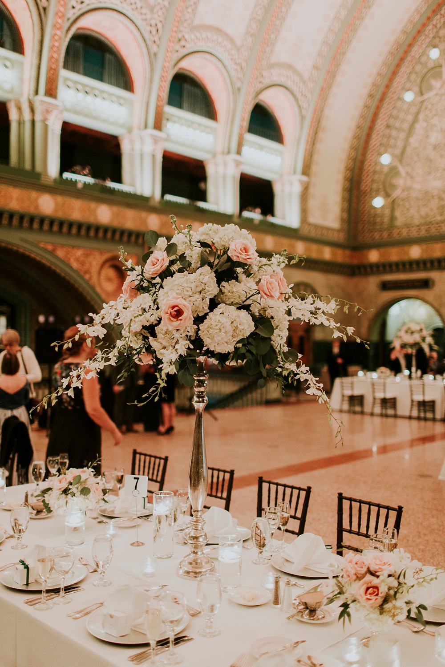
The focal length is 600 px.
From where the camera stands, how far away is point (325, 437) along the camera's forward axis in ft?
32.7

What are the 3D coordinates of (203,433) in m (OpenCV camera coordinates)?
(-0.08, 0.41, 2.46)

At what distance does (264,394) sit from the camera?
49.7 ft

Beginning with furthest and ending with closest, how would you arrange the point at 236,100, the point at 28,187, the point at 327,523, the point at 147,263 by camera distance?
1. the point at 236,100
2. the point at 28,187
3. the point at 327,523
4. the point at 147,263

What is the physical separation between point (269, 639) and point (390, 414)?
11.7 metres

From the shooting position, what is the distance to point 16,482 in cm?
466

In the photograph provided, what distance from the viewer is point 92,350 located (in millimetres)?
4906

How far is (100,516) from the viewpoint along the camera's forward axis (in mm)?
3049

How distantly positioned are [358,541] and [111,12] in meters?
12.0

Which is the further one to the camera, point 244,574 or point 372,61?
point 372,61

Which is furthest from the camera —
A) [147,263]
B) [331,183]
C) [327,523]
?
[331,183]

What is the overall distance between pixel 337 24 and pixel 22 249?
10.8 meters

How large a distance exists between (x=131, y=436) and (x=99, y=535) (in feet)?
25.1

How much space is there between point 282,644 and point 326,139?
18.1 meters

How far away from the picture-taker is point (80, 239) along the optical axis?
1278 cm

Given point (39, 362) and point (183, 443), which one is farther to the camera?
point (39, 362)

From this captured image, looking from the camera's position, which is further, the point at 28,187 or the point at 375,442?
the point at 28,187

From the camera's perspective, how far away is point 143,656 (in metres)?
1.73

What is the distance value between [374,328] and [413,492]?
13433mm

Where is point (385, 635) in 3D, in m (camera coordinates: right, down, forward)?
(0.46, 0.85, 1.70)

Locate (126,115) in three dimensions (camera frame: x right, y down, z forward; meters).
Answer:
(-2.22, -5.01, 13.79)

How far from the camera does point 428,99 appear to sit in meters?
17.5

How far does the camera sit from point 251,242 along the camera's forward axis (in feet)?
7.80
